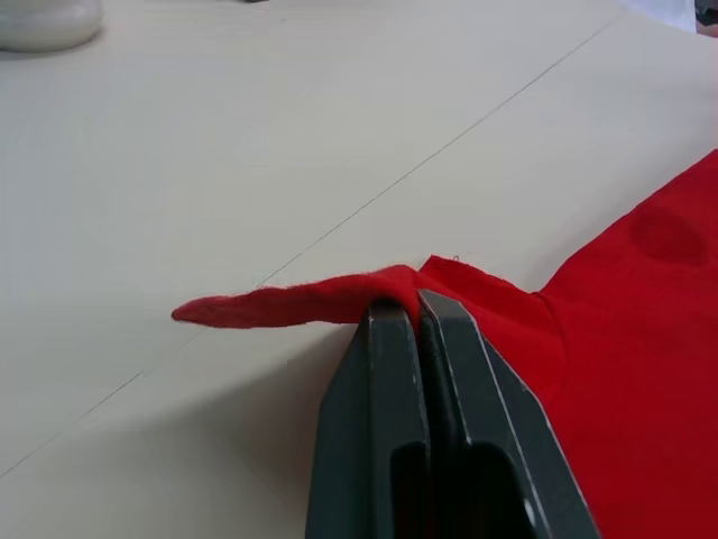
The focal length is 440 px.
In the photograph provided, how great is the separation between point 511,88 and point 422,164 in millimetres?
148

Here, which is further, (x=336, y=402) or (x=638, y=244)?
(x=638, y=244)

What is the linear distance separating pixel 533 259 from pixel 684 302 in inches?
2.41

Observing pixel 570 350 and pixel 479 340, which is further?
pixel 570 350

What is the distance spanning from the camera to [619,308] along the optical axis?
0.523ft

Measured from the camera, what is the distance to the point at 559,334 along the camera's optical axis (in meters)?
0.15

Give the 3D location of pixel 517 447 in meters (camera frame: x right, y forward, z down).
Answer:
(0.020, 0.055, 0.023)

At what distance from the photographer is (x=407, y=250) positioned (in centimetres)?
20.7

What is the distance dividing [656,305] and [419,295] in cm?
12.7

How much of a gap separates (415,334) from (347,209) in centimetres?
15.8

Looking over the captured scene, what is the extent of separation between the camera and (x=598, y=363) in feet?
0.46

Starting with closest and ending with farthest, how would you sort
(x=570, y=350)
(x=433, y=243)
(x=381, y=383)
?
(x=381, y=383) → (x=570, y=350) → (x=433, y=243)

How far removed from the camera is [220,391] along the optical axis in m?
0.15

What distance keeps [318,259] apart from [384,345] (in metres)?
0.14

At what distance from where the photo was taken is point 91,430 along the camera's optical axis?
5.43 inches

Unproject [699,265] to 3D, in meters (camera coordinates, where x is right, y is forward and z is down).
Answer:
(0.145, 0.185, -0.001)

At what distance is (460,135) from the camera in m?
0.29

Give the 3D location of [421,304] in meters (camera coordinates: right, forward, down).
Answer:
(0.011, 0.080, 0.007)

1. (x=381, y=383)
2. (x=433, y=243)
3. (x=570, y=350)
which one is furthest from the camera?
(x=433, y=243)

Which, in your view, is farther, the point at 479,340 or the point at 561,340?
the point at 561,340

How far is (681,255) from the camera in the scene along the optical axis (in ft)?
0.62

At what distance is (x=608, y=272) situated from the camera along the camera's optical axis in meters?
0.18

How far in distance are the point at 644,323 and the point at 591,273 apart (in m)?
0.03
